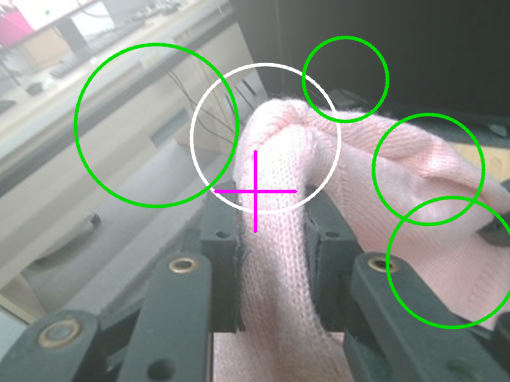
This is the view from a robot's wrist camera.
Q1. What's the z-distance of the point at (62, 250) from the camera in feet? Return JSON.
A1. {"value_ft": 5.6}

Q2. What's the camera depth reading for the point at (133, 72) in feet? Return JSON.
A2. {"value_ft": 4.2}

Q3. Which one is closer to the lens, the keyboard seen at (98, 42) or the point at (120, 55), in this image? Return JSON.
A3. {"value": "point at (120, 55)"}

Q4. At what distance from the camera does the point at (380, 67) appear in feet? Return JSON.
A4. {"value_ft": 4.4}

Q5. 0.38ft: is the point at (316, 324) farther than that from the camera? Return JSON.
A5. {"value": false}

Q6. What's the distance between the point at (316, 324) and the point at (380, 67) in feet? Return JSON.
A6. {"value_ft": 4.6}

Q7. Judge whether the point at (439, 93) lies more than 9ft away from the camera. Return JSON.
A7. {"value": false}

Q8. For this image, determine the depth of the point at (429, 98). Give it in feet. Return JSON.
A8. {"value_ft": 4.3}

